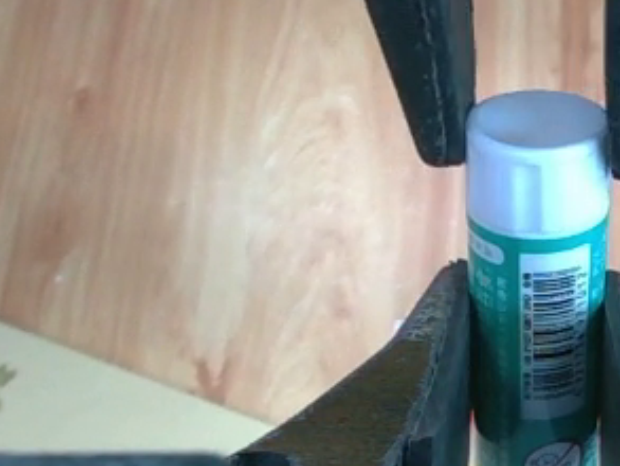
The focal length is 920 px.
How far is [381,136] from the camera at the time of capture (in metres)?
0.375

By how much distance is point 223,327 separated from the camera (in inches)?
13.75

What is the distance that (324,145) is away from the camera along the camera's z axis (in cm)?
36.9

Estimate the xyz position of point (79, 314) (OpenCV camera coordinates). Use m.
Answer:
(-0.075, 0.027, 0.341)

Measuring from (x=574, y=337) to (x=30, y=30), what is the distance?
0.281 meters

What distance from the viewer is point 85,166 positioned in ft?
1.147

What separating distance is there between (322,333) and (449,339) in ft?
0.811

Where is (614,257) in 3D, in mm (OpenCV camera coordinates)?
(132, 11, 387)

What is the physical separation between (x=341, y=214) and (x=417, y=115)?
25.3cm

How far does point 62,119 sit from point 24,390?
0.093 m

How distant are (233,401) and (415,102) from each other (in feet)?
0.818

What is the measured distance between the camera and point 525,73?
39.3cm

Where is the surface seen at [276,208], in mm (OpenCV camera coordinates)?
(-11, -10, 361)

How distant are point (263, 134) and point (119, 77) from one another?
0.054 m

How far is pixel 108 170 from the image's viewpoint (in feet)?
1.152

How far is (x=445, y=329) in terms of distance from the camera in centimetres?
11.3

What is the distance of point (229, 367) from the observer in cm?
34.8

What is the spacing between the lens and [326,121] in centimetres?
37.1
